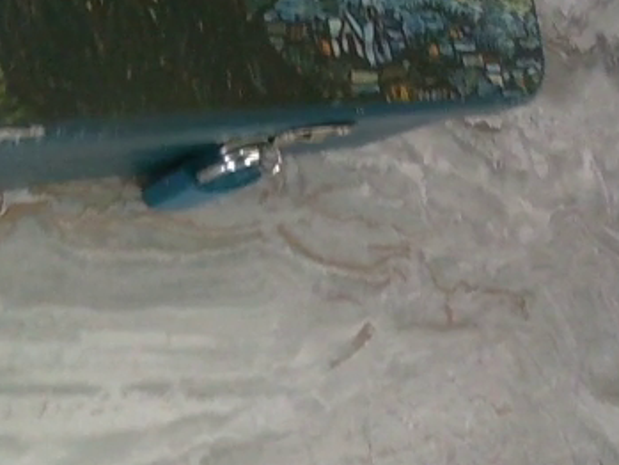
Tell me the distance between the camera and the padlock at (213,171).
=> 17.4 centimeters
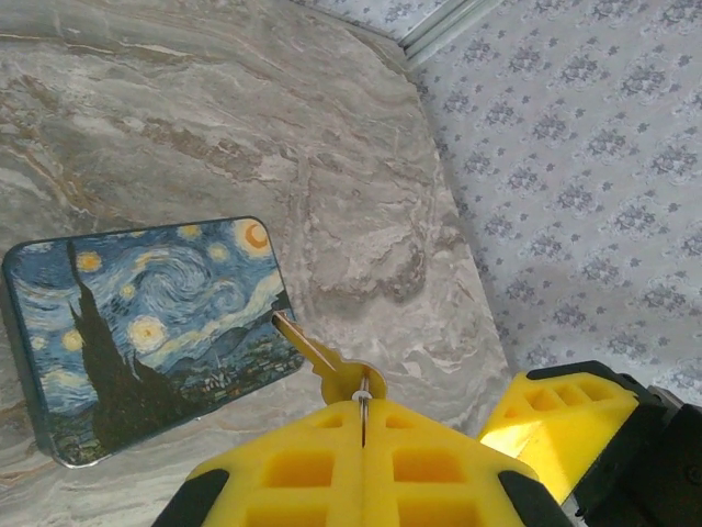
Tell me the distance between the camera and the surface at (570,24).
=> 62.5 centimeters
